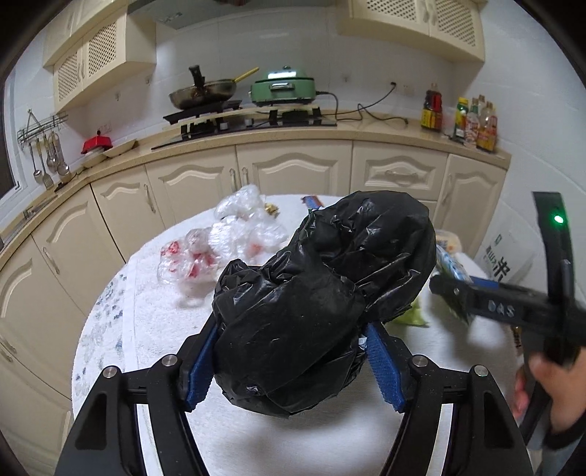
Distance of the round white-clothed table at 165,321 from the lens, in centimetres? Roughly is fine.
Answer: Maybe 22 centimetres.
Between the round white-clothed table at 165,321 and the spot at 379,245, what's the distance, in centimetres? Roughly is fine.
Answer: Around 23 centimetres, point to point.
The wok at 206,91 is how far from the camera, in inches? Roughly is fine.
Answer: It's 25 inches away.
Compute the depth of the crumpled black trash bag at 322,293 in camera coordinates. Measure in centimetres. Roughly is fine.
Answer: Estimated at 10 centimetres.
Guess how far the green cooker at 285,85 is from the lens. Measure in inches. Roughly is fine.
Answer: Roughly 23 inches.
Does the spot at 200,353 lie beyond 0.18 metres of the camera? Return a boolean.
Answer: false
